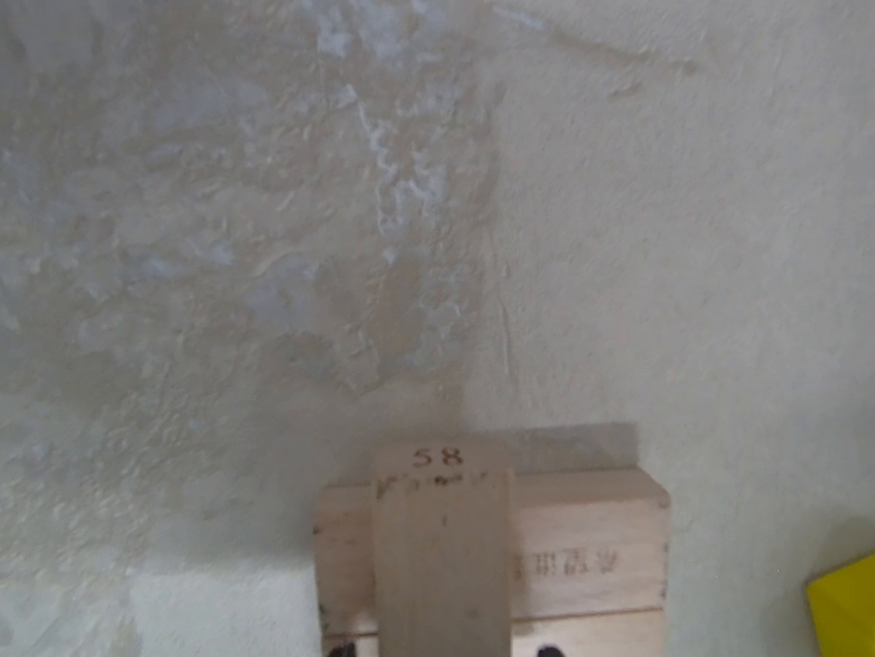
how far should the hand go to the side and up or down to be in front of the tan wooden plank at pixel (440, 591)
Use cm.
0.0cm to the left, 1.3cm up
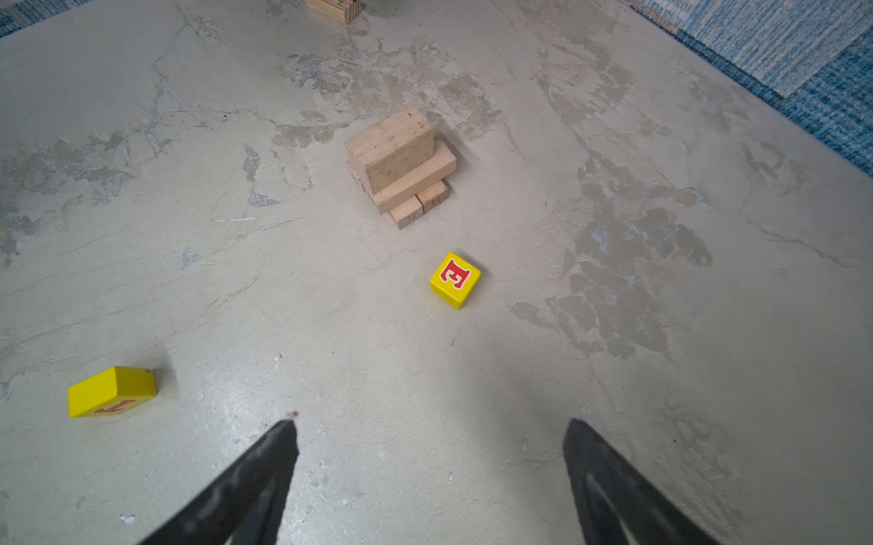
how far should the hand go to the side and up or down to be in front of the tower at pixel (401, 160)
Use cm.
2.0cm to the left, 5.1cm up
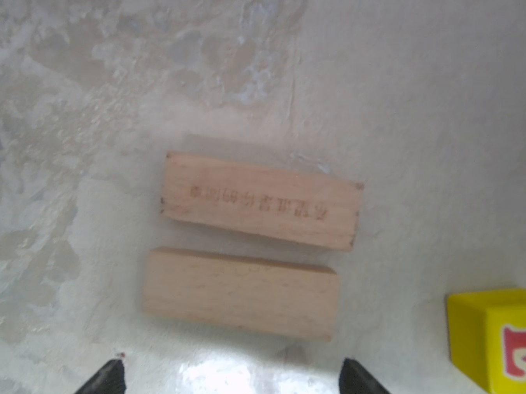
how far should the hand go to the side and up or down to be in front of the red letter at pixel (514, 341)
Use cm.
9.5cm to the right, 1.6cm up
